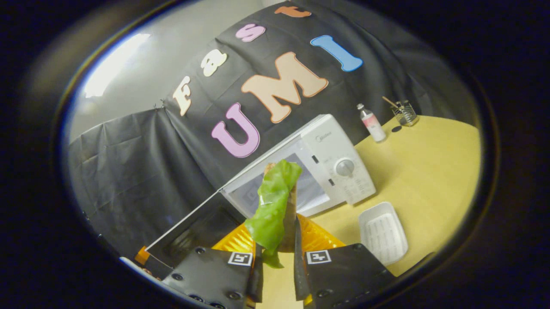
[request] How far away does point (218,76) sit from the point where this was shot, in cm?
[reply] 67.4
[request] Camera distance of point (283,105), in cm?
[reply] 62.6
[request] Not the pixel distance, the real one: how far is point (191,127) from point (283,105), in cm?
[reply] 70.0
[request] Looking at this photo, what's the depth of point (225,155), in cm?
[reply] 83.7
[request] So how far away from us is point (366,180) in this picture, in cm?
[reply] 26.8
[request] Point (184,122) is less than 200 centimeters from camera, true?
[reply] yes
